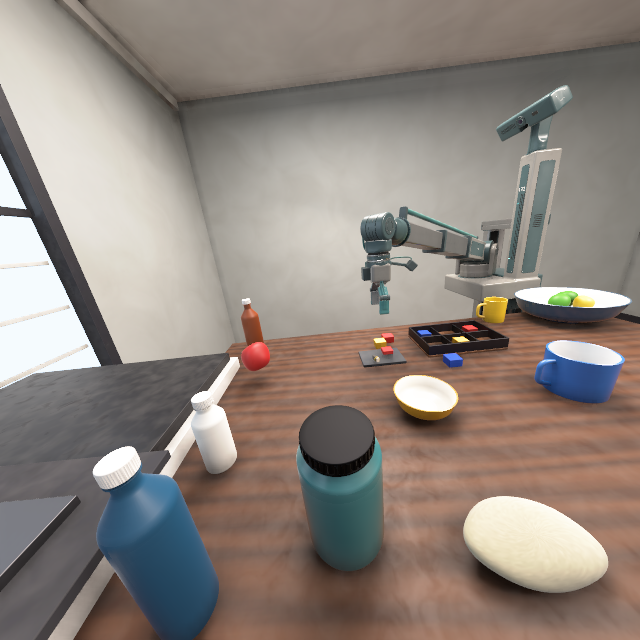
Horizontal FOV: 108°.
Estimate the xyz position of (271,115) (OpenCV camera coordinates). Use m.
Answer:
(-0.462, -1.947, 2.190)

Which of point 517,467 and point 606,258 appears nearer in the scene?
point 517,467

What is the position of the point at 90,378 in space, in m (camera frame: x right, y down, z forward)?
(-0.737, 0.188, 0.739)

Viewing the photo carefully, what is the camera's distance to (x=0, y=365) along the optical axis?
30.74 inches

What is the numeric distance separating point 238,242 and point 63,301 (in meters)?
1.758

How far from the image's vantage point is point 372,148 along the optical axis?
2.287 meters

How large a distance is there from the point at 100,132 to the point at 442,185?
2.782 m

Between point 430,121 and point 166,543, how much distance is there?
316.7cm

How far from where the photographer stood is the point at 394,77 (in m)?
2.112

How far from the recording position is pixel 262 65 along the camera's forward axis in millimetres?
1833

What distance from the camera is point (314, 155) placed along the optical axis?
229.9 cm

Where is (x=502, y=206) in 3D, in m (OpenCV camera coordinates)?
(1.963, -1.221, 2.474)

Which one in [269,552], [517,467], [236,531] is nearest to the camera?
[269,552]

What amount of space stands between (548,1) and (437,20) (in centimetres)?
73.8

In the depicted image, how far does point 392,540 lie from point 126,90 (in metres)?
2.651

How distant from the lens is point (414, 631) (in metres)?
0.247

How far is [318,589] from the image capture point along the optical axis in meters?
0.284

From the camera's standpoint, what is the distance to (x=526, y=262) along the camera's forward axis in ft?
3.546

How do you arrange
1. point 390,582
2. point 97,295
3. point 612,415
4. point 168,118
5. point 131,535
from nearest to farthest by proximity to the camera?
point 131,535 < point 390,582 < point 612,415 < point 97,295 < point 168,118

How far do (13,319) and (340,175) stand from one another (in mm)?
2501

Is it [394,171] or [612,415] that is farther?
[394,171]

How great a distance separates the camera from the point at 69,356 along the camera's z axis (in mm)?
991

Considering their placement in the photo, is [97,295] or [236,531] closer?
[236,531]
